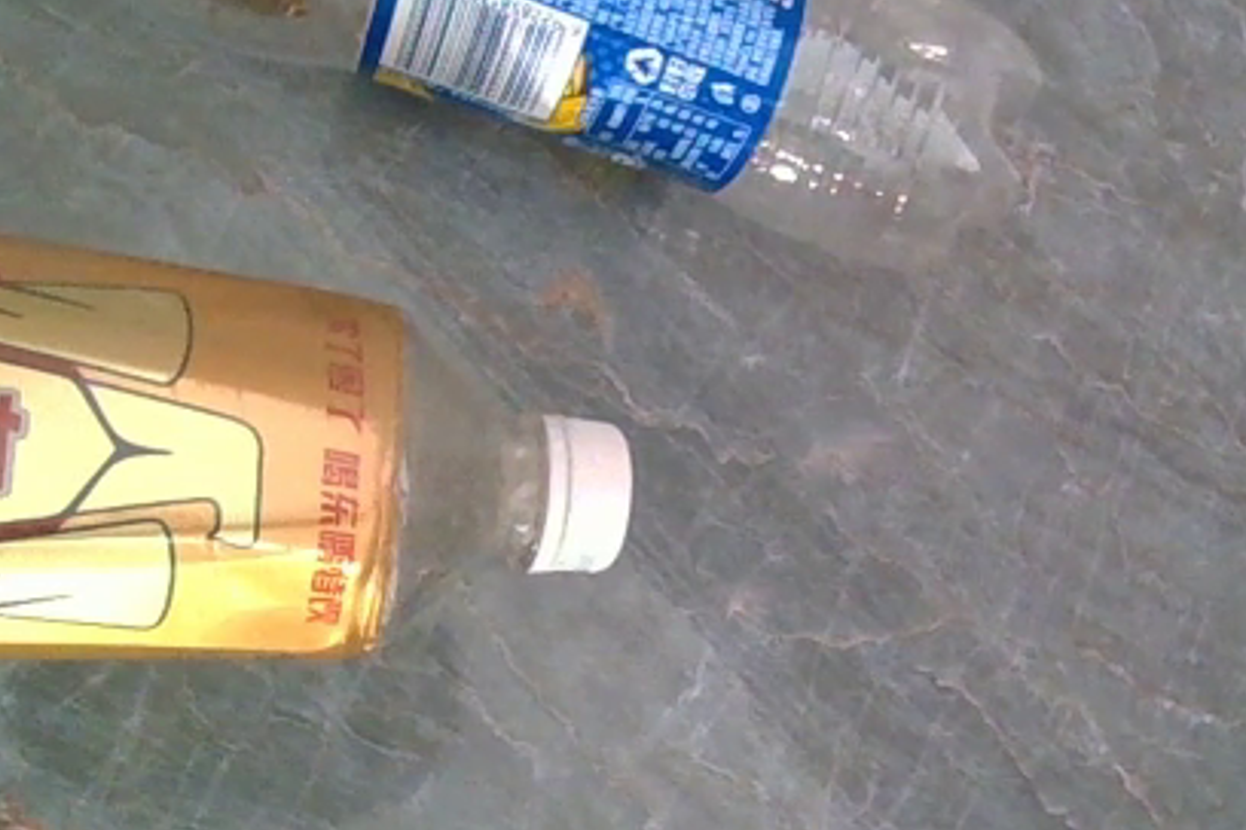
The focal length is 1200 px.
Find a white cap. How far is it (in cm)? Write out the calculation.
Pixel: (590, 468)
Endpoints: (578, 572), (591, 423)
Apparent size = sqrt((591 - 578)^2 + (572 - 423)^2) = 150 px
Physical size: about 2.8 cm
Distance = focal length * physical size / apparent size = 1200 * 2.8 / 150 = 22.4 cm
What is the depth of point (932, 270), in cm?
32.0
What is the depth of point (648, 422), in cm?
28.0
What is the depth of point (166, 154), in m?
0.24
